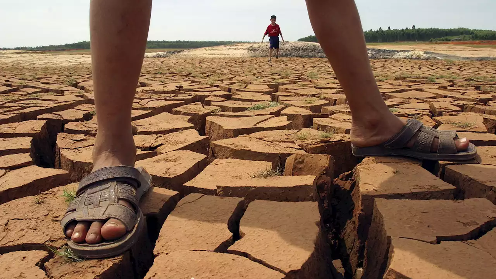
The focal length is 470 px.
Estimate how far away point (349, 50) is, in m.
0.852
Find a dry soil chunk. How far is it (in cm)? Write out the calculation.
Location: (284, 237)
Endpoints: (242, 217), (329, 259)
Size in pixels = sqrt((329 - 242)^2 + (259 - 217)^2) = 97 px
Physical size: about 13.9 cm
Depth = focal length * physical size / size in pixels = 470 * 13.9 / 97 = 67.4 cm
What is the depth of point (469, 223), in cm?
69.5
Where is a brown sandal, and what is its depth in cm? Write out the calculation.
Location: (419, 145)
Endpoints: (351, 145), (474, 146)
Size in pixels = sqrt((474 - 351)^2 + (146 - 145)^2) = 123 px
Physical size: about 23.3 cm
Depth = focal length * physical size / size in pixels = 470 * 23.3 / 123 = 89.0 cm
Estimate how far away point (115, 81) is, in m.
0.752
